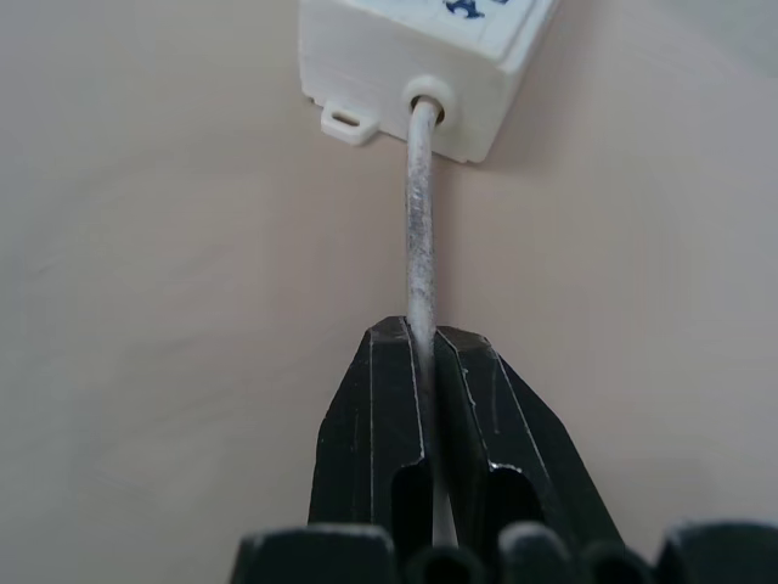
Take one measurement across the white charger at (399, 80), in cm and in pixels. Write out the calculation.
Actual size ≈ 5.9 cm
Edge pixels: (302, 80), (519, 80)
Size in the image = 519 - 302 = 217 px
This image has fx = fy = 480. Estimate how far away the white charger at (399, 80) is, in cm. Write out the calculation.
Depth = focal length · actual size / size in the image = 480 · 5.9 / 217 = 13.1 cm
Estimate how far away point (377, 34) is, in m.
0.12
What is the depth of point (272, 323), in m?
0.12
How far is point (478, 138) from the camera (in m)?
0.13
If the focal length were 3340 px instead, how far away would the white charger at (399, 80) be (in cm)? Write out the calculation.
Depth = focal length · actual size / size in the image = 3340 · 5.9 / 217 = 90.8 cm
